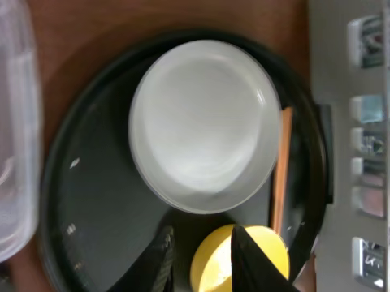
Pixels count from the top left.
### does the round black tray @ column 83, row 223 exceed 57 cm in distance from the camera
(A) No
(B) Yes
A

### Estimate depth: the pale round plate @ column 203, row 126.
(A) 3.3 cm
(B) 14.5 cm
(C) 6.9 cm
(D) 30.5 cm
D

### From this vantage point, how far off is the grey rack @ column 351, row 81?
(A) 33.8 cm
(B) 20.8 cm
A

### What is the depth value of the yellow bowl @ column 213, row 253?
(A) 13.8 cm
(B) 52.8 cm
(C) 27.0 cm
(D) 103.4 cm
C

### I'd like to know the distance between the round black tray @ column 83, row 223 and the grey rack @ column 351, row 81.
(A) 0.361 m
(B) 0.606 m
A

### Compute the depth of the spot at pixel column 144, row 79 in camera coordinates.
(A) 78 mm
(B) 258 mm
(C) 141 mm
B

